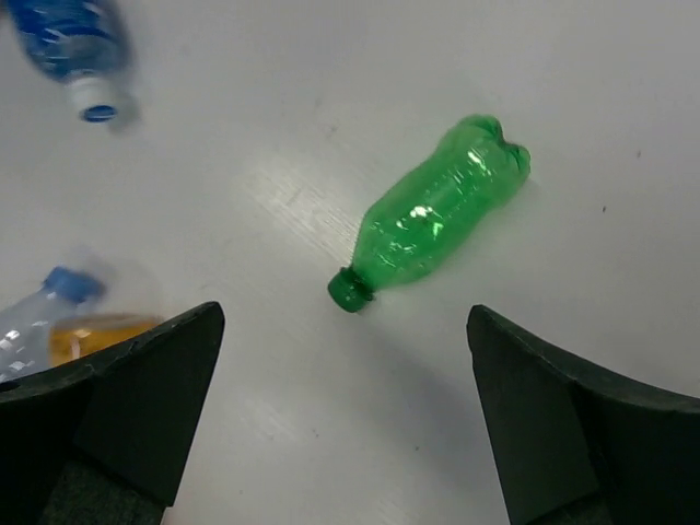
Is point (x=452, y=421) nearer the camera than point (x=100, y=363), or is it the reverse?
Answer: point (x=100, y=363)
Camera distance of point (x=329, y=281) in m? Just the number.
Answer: 0.316
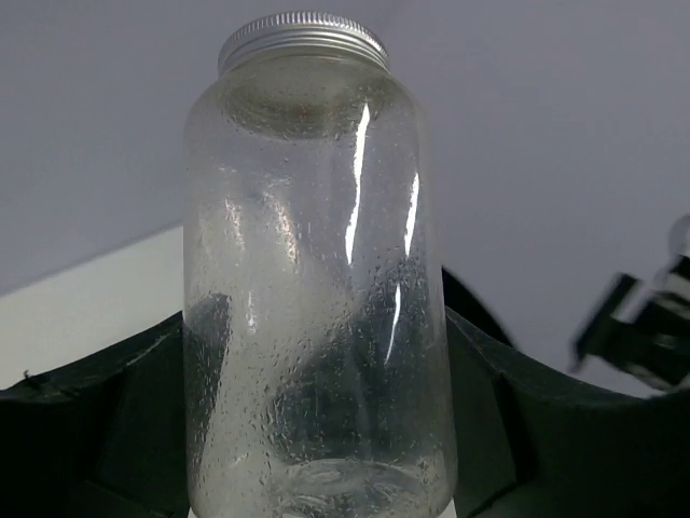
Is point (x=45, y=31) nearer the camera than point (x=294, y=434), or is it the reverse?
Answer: point (x=294, y=434)
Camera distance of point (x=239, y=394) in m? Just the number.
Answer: 0.091
